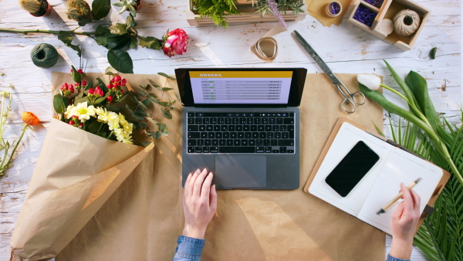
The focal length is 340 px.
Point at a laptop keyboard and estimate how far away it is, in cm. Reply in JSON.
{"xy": [241, 133], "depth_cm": 86.7}
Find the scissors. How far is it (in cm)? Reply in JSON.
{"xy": [332, 76], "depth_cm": 88.3}
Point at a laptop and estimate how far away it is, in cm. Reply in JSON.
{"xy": [241, 125], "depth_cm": 86.4}
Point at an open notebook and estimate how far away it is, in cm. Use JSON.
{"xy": [375, 177], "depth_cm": 87.6}
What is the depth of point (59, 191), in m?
0.75
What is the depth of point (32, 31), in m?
0.90
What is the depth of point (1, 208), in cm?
90.4
